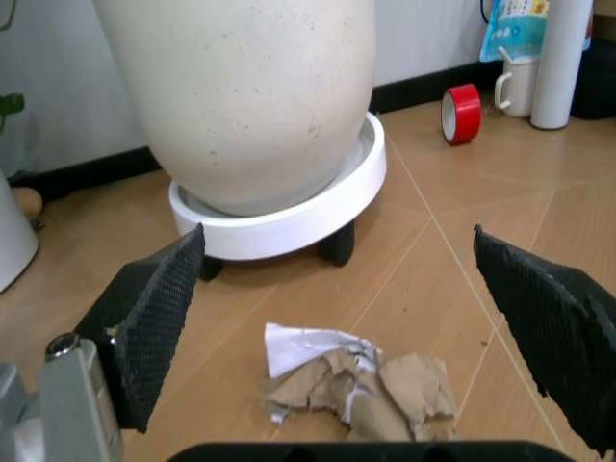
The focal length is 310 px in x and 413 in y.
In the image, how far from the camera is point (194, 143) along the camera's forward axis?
16.23 inches

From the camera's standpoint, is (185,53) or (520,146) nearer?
(185,53)

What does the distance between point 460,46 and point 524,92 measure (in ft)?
0.767

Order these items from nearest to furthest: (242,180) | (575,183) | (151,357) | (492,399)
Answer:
(151,357)
(492,399)
(242,180)
(575,183)

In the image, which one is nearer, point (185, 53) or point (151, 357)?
point (151, 357)

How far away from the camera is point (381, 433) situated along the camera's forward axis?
29.8 cm

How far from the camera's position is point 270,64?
0.364 m

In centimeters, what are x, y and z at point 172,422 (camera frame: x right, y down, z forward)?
(-16.6, 17.5, 38.5)

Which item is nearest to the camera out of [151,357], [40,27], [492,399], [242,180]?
[151,357]

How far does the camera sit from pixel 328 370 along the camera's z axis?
348mm

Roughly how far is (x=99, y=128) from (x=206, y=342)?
77.6 centimetres

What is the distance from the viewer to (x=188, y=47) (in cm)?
35.3

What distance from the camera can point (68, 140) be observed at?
3.122ft

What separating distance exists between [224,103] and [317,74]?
0.117 m

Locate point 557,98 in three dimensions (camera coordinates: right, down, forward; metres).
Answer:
(0.528, -0.213, 0.647)

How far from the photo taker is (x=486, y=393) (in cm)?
33.5

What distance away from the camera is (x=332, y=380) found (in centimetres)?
34.3

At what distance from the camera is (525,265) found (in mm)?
98

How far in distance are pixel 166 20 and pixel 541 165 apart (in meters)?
0.664

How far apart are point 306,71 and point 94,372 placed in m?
0.359

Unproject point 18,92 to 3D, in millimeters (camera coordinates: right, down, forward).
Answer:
(-824, -304, 883)

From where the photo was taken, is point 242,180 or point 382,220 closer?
point 242,180

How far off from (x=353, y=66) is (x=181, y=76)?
220mm
